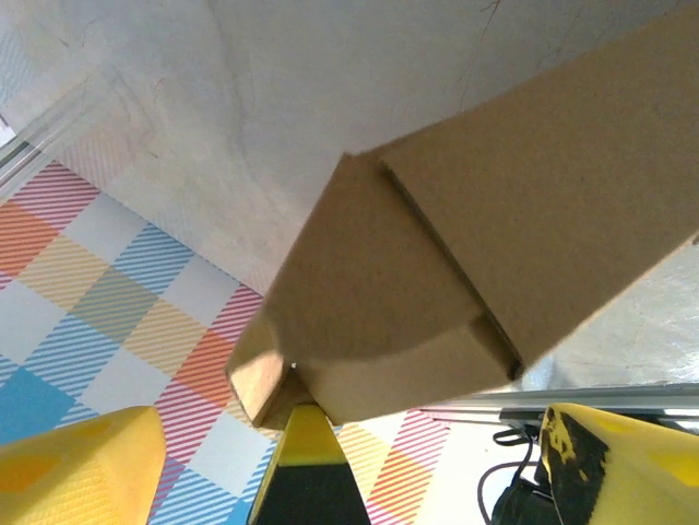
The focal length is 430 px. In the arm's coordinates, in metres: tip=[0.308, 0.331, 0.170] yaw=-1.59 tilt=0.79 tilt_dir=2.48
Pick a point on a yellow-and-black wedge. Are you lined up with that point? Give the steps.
Yellow-and-black wedge: pixel (306, 459)
Going straight down, the gripper lands at: (563, 40)
Offset right in the picture: about -0.021 m
Offset up in the picture: about -0.131 m
Picture right, in the arm's axes = (cos(yaw), sin(yaw)) = (cos(-1.59), sin(-1.59)) = (-0.019, -1.000)
Picture up, in the arm's axes = (-sin(yaw), cos(yaw)) = (1.000, -0.019)
Move = offset right * picture right + offset up * picture up = -0.021 * (-0.019, -1.000) + (-0.131) * (1.000, -0.019) = (-0.131, 0.023) m
Goal = tip + move = (0.308, 0.331) + (-0.131, 0.023) = (0.177, 0.354) m
Length of the move = sqrt((-0.131)^2 + 0.023^2) = 0.133 m
Lined up (within 0.02 m)? 0.133 >= 0.02, so no
